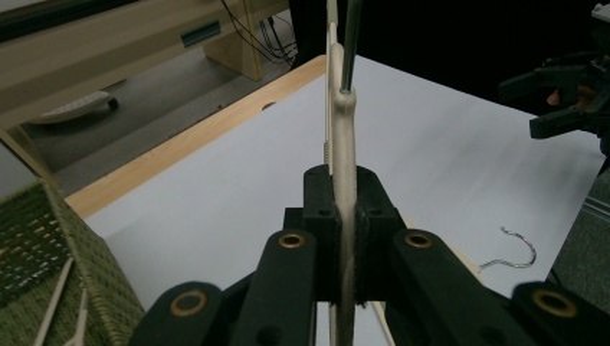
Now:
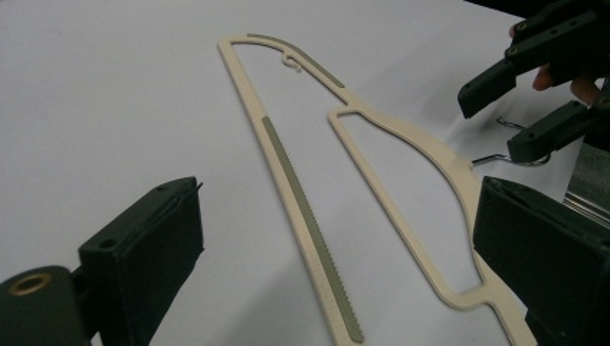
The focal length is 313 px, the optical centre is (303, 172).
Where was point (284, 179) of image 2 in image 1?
hidden
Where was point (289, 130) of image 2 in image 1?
hidden
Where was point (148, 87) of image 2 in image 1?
hidden
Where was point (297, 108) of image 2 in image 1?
hidden
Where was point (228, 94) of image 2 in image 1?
hidden
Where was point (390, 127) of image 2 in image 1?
hidden
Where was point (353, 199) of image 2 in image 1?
hidden
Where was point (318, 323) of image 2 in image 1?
out of view
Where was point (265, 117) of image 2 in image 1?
hidden
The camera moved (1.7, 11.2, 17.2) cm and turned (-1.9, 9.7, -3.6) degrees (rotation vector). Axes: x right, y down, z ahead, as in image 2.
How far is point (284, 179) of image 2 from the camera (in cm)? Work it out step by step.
Match in image 1: hidden, so can't triangulate
Estimated depth: about 18.4 cm
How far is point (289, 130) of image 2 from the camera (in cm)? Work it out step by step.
Match in image 1: hidden, so can't triangulate
Estimated depth: about 21.6 cm
